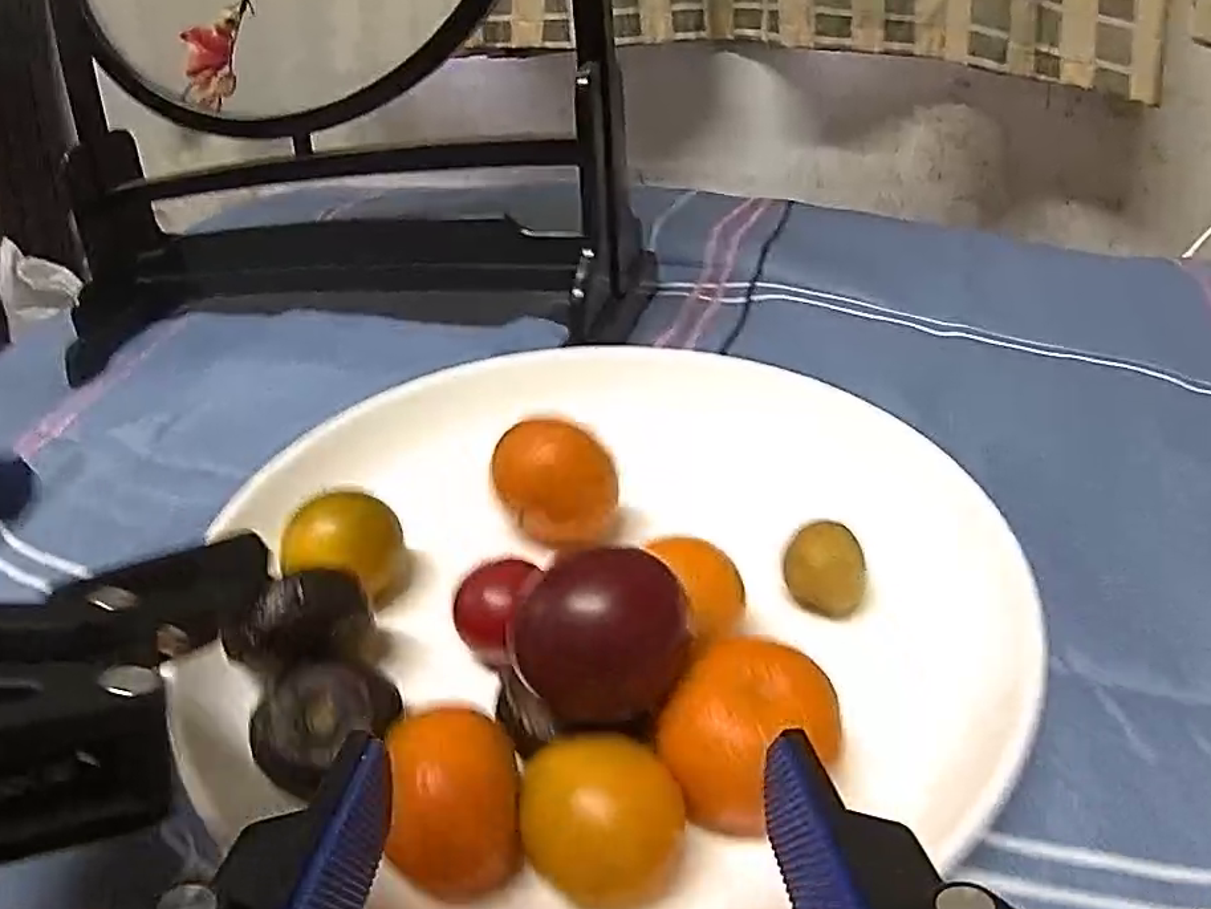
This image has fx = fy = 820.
**Question:** If the arm adds an item to the right end of the row formed by the red tomato located at x=476, y=597 and the yellow-green fruit located at x=823, y=567, which one does it go next to, the yellow-green fruit located at x=823, y=567 or the red tomato located at x=476, y=597?
**Answer:** the yellow-green fruit

**Question:** If the yellow-green fruit located at x=823, y=567 were nudged slightly to the right in the image, would the gap between it and the red tomato located at x=476, y=597 in the photo shrink?
**Answer:** no

